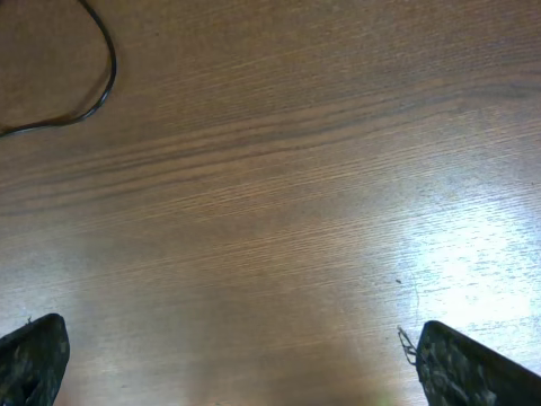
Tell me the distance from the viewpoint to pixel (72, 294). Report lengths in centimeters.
Its depth is about 32.2 cm.
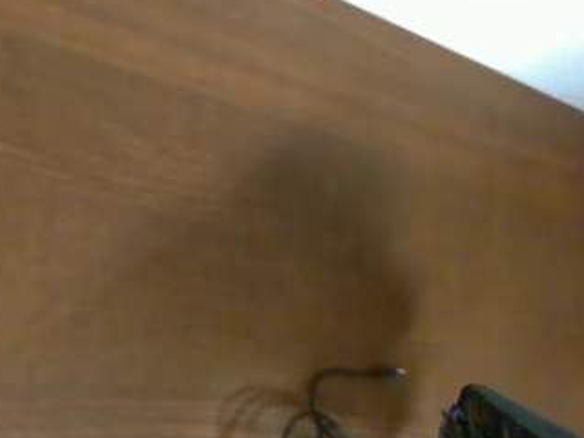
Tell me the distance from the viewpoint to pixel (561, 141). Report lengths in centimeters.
Its depth is about 78.6 cm.
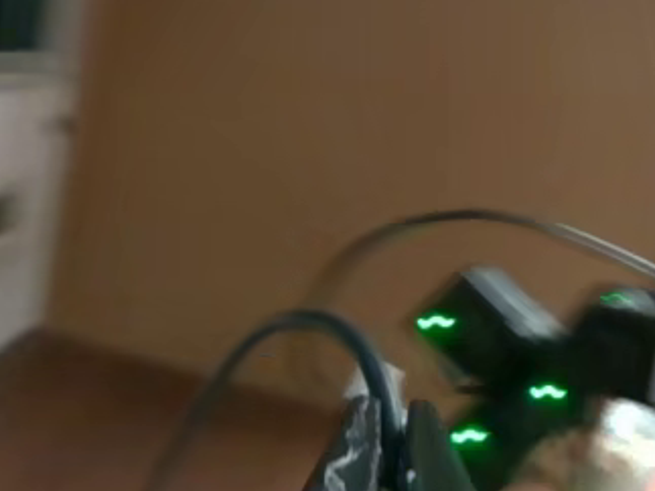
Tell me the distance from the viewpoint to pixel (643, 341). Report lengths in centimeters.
Its depth is about 37.9 cm.
